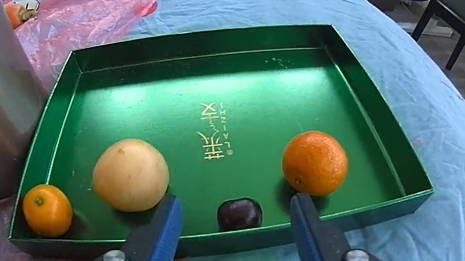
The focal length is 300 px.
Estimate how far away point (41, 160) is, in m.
0.207
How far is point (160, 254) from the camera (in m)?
0.085
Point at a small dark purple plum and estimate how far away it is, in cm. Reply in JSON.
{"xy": [239, 213], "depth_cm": 17.6}
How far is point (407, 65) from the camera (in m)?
0.302
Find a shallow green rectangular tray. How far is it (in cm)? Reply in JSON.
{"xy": [220, 102], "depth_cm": 27.0}
